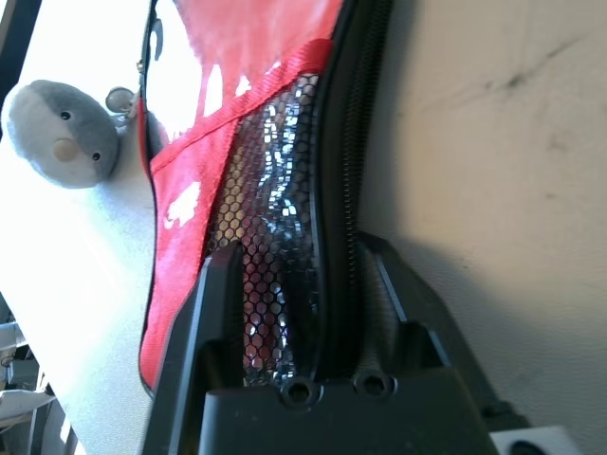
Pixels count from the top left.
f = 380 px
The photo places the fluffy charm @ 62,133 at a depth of 22.3 cm.
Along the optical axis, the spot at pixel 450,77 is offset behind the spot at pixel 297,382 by 5.3 cm.
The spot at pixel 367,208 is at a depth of 13.1 cm.
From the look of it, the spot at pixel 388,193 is 12.7 cm from the camera.
